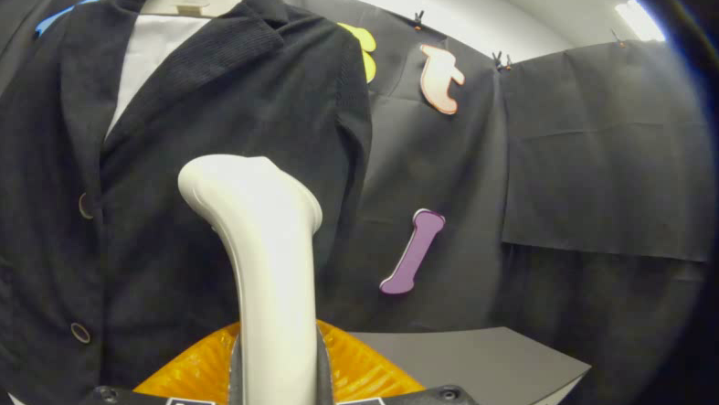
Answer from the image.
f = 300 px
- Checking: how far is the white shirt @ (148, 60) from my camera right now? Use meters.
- The depth is 0.188 meters.
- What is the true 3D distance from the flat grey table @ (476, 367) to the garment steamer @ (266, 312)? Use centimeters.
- 45.9 centimeters or so.
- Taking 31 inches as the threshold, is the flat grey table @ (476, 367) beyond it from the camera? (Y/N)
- N
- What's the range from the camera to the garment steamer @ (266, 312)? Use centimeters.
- Depth: 10.5 centimeters.
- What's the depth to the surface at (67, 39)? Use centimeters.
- Roughly 12.0 centimeters from the viewpoint.
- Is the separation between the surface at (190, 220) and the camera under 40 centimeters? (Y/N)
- Y
